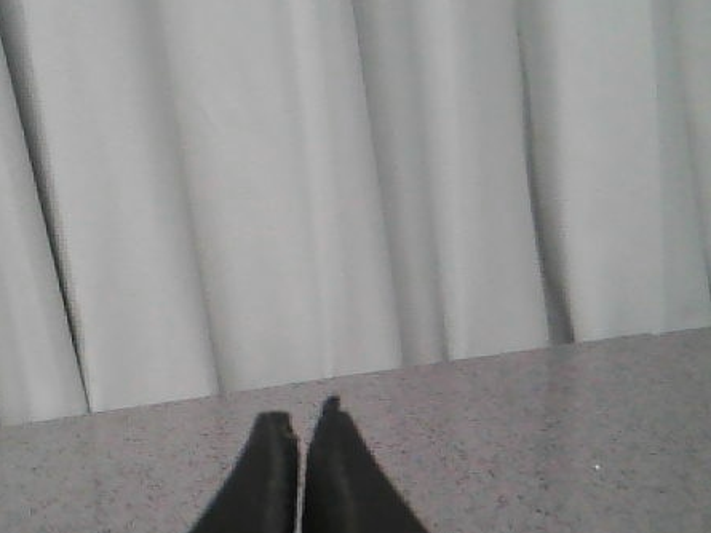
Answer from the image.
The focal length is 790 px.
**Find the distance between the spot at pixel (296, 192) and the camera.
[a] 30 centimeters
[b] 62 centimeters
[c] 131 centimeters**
b

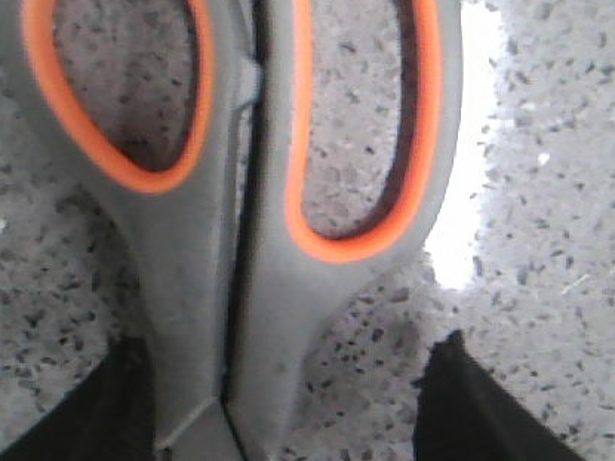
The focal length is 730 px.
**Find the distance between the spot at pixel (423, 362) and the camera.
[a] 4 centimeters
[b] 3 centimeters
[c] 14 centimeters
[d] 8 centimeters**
c

